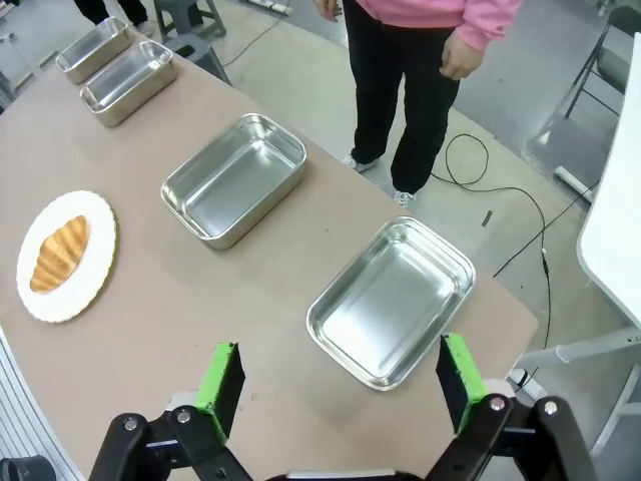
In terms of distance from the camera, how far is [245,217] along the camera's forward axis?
1.442 ft

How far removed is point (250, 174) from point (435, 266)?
0.942 feet

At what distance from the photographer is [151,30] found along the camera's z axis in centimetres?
207.2

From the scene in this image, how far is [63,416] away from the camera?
38.9 centimetres

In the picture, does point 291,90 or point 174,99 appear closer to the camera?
point 174,99

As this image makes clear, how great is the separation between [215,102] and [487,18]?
533 mm

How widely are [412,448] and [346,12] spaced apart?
3.421 ft

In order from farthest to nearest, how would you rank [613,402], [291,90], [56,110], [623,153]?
[291,90], [613,402], [56,110], [623,153]

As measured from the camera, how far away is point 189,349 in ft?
1.395

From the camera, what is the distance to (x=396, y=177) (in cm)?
138.1

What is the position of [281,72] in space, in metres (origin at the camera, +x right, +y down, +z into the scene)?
(-0.220, -0.981, 1.864)

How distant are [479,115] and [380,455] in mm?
1736

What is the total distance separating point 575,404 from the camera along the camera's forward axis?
110.5 centimetres

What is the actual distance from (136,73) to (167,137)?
0.753ft

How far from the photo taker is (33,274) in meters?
0.441

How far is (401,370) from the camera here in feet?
1.280

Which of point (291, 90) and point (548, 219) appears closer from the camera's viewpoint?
point (548, 219)

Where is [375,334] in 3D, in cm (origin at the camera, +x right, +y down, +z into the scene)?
(6.5, 10.4, 42.6)

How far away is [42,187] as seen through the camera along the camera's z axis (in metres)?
0.540

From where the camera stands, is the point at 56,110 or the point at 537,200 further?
the point at 537,200

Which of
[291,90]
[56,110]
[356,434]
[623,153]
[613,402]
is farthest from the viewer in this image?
[291,90]

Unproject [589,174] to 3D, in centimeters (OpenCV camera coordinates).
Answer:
(138.9, -37.7, 148.7)

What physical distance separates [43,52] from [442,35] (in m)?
3.087
